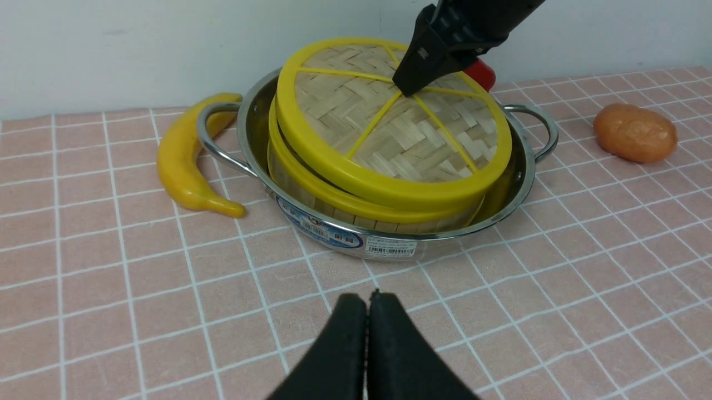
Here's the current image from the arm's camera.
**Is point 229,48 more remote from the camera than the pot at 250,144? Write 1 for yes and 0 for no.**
1

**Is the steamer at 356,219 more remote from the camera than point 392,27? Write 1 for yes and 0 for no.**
0

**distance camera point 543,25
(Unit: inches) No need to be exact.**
26

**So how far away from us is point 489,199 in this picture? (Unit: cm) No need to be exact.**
46

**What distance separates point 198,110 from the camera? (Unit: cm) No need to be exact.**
51

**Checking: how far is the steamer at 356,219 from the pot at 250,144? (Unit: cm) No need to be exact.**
11

